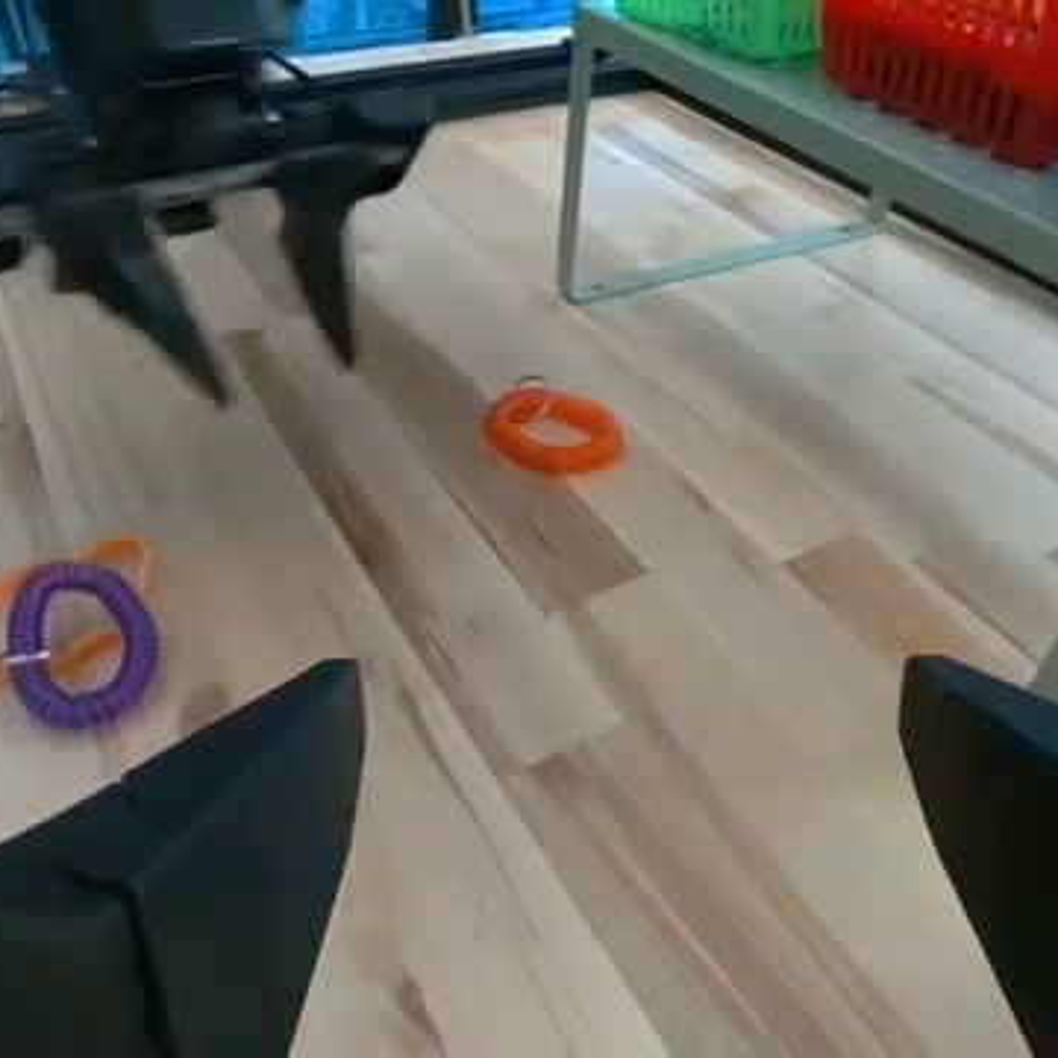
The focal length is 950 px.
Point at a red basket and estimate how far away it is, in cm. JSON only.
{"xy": [971, 63], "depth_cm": 27.1}
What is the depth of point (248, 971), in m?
0.07
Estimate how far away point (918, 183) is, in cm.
27.6
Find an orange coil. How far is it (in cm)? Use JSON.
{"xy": [121, 553], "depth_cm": 33.1}
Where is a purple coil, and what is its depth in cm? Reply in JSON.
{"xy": [69, 709], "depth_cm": 27.2}
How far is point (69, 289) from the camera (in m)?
0.33
